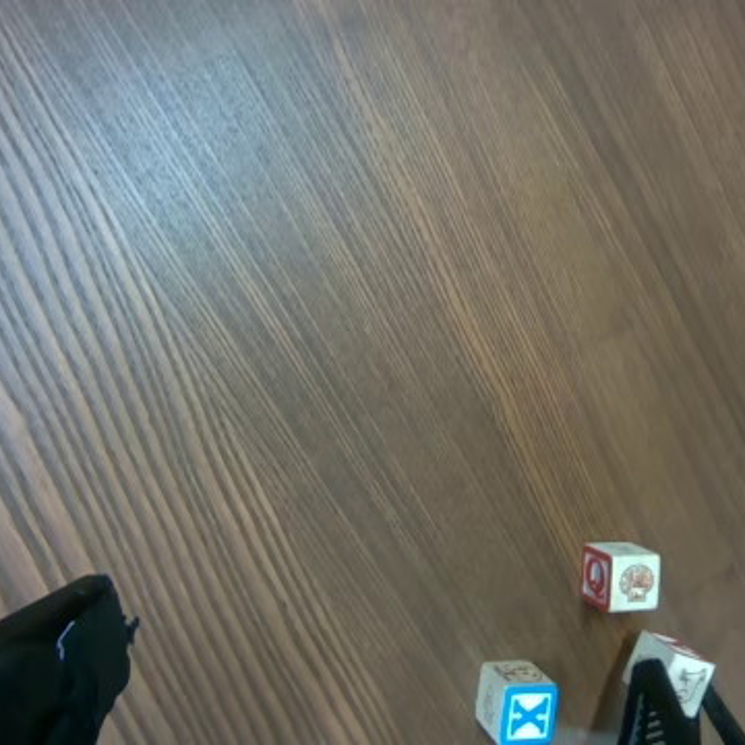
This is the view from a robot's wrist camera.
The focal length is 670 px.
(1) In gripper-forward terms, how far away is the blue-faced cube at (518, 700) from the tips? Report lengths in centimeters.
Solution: About 15.4 cm
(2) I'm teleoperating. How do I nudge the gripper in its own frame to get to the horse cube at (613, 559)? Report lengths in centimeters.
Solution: 8.5 cm right, 16.9 cm down and 20.1 cm forward
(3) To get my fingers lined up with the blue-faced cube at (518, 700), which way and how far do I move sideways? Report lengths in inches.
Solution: 1.3 in right
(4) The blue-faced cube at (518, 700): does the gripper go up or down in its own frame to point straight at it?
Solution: Down
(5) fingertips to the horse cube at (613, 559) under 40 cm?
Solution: Yep
